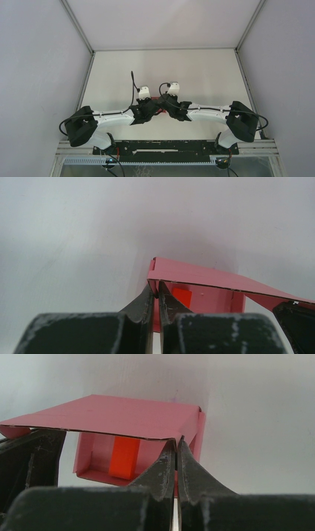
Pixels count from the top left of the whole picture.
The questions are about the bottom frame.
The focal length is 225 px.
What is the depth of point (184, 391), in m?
0.243
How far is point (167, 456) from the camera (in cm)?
11.1
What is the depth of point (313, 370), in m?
0.218
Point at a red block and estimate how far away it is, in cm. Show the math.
Pixel: (125, 456)
Endpoints: (111, 455), (137, 460)
Span in pixels = √((137 - 111)² + (460 - 455)²) = 26 px
Real span ≈ 2.9 cm
Distance from the camera = focal length · real span / span in pixels = 225 · 2.9 / 26 = 25.1 cm
